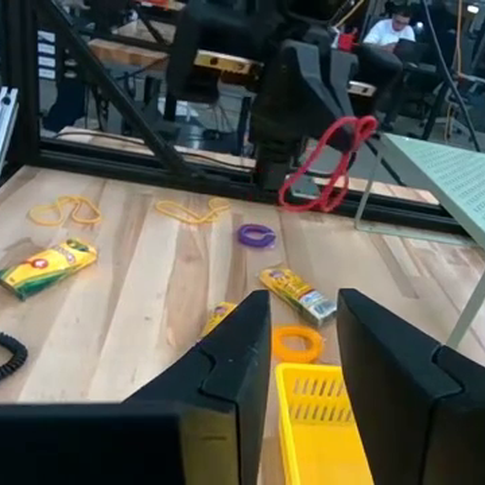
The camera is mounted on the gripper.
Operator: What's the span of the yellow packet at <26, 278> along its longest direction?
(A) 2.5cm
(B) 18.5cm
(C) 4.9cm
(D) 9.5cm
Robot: (D)
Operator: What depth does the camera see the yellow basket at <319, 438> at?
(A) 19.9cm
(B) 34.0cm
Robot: (B)
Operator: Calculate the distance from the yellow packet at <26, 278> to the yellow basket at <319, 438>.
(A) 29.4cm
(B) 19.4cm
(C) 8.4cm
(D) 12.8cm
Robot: (A)
